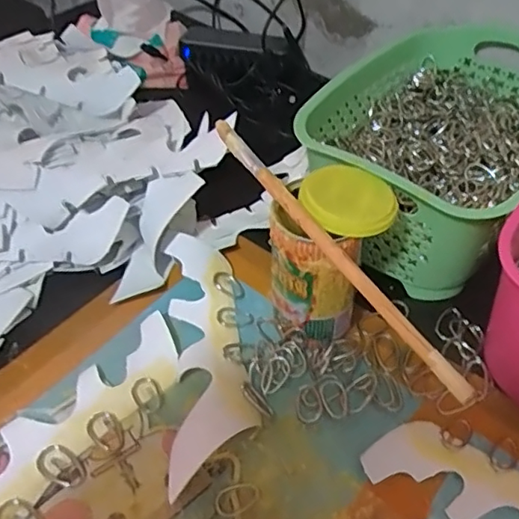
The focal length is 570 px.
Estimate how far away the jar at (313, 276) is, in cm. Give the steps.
Edges: (329, 164), (327, 343)
Physical size ≈ 13.0 cm
Size in pixels = √((329 - 327)² + (343 - 164)²) = 179 px
Depth = focal length · physical size / size in pixels = 570 · 13.0 / 179 = 41.4 cm
